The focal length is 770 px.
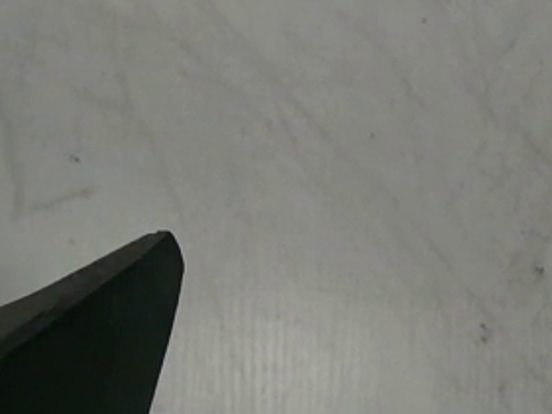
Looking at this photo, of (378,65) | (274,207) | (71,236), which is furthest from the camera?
(378,65)

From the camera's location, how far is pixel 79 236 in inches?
12.78

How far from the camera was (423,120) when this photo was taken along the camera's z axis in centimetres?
38.6

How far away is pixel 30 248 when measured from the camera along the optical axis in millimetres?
318

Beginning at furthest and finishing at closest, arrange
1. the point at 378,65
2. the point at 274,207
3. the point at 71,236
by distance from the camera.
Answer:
the point at 378,65 → the point at 274,207 → the point at 71,236

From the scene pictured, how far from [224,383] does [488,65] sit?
0.702ft

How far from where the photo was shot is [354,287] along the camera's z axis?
0.361 meters

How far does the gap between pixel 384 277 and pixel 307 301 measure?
1.58 inches

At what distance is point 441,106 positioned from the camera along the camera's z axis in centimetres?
39.1

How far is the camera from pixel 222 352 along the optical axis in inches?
13.25

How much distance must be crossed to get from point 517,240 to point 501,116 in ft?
0.221

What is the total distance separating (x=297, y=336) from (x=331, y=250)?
4.2cm

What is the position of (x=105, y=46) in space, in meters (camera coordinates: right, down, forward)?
(-0.071, -0.068, 0.338)

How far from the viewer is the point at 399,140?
1.245 feet

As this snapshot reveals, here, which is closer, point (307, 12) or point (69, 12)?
point (69, 12)

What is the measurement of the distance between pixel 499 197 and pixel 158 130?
0.178 m

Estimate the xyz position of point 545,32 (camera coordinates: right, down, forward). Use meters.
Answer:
(0.155, -0.101, 0.423)

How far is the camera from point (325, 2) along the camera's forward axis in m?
0.377

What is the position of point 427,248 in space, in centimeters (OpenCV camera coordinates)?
(7.5, 2.0, 37.6)

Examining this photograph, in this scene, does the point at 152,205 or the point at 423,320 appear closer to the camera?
the point at 152,205

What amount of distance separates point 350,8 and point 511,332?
18.4 cm

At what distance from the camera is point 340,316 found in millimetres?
356
